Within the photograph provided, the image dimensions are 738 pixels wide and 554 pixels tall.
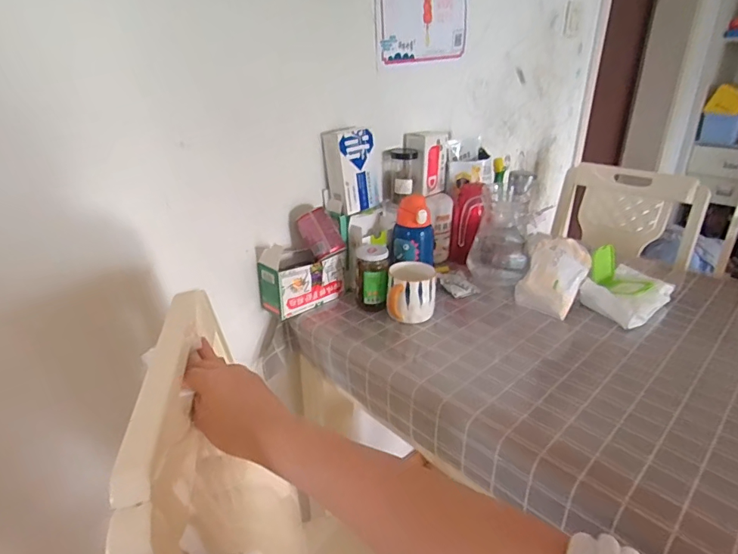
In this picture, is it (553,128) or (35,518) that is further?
(553,128)

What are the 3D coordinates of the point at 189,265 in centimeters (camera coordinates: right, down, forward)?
(-30.0, -2.0, 77.0)

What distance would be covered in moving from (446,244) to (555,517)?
658mm

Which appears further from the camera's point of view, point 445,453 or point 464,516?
point 445,453

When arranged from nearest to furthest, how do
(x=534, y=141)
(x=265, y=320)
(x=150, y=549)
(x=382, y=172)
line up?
(x=150, y=549)
(x=265, y=320)
(x=382, y=172)
(x=534, y=141)

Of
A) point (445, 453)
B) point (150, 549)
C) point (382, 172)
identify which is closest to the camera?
point (150, 549)

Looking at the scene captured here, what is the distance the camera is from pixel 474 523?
29.6cm

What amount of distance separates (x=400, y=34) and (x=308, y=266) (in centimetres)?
51.5

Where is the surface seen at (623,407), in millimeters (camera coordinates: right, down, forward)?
(356, 182, 639)

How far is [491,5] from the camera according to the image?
115.0 centimetres

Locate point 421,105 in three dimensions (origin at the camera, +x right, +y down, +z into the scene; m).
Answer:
(0.124, -0.401, 1.074)

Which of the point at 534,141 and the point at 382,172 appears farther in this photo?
the point at 534,141

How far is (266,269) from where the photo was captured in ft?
2.711

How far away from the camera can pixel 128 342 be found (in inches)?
28.88

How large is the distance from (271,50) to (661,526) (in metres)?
0.840

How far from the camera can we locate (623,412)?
2.067ft

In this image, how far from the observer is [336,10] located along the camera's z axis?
0.812m

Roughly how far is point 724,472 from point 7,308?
0.947 m

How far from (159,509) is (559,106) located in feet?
5.501

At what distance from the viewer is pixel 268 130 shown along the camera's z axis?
2.668ft

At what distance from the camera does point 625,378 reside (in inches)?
27.75

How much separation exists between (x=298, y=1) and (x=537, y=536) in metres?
0.810

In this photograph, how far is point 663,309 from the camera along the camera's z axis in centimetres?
90.1
